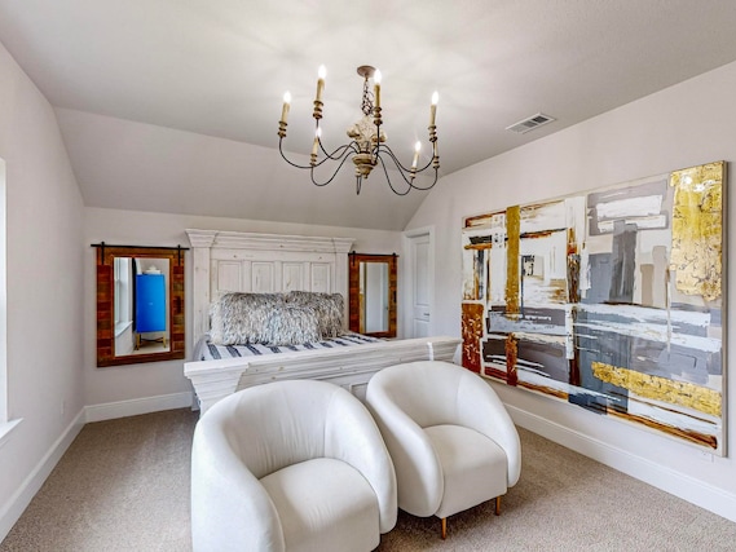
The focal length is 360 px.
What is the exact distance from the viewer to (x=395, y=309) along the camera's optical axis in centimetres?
500

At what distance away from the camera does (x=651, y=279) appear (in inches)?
93.8

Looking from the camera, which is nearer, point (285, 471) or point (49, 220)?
point (285, 471)

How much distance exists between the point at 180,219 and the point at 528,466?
3927 mm

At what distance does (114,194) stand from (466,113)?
10.6 ft

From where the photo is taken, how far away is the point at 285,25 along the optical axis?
1.77 m

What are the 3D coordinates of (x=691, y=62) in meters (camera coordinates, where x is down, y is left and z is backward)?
(-1.23, -1.87, -2.06)

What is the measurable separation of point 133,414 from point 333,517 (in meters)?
3.03

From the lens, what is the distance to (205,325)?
383 centimetres

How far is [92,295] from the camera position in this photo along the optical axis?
3.45m

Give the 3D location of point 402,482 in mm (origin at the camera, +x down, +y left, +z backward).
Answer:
(1082, -184, -1876)

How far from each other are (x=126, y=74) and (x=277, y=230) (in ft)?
7.42

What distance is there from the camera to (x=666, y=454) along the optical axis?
7.71 ft

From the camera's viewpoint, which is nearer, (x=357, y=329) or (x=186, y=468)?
(x=186, y=468)

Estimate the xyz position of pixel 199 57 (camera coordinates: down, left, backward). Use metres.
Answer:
(-1.23, 0.94, -2.02)

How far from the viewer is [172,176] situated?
11.1 feet

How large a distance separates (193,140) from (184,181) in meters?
0.51

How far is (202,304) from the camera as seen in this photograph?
3823 millimetres

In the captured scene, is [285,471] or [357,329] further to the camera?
[357,329]

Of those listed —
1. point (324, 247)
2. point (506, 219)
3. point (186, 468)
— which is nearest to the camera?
point (186, 468)

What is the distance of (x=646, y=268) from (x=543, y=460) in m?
1.58

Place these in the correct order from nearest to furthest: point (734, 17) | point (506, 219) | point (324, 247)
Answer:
point (734, 17)
point (506, 219)
point (324, 247)

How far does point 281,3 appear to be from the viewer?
1.62 meters
